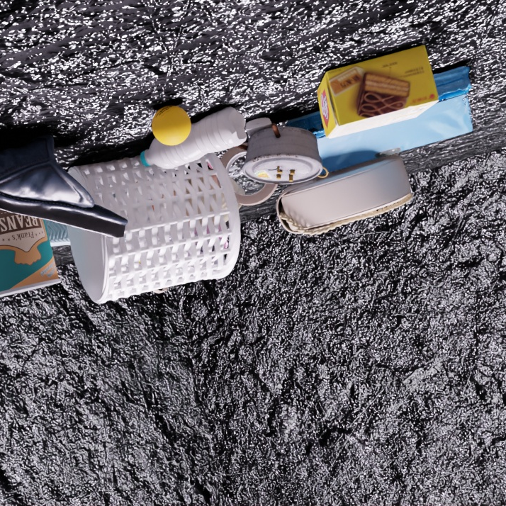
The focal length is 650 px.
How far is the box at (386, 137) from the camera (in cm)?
90.4
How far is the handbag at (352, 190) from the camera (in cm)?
106.7
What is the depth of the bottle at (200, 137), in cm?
76.6
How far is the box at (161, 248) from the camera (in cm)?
104.2
